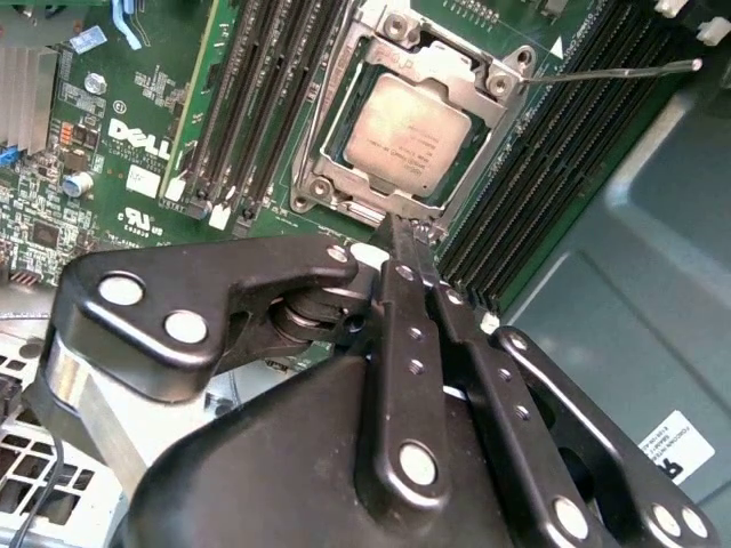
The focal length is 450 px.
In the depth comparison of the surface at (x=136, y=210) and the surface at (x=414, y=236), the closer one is the surface at (x=414, y=236).
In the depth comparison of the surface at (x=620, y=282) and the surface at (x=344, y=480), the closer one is the surface at (x=344, y=480).
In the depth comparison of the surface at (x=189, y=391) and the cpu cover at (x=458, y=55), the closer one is the surface at (x=189, y=391).
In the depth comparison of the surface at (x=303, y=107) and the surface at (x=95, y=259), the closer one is the surface at (x=95, y=259).
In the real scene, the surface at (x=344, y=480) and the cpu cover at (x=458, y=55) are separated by 15.8 cm, point to point.
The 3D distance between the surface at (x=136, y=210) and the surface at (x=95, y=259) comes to 14.9 cm.
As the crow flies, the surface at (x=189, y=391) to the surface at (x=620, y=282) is 16.6 cm.
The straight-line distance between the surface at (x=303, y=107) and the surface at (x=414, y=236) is 7.5 cm.
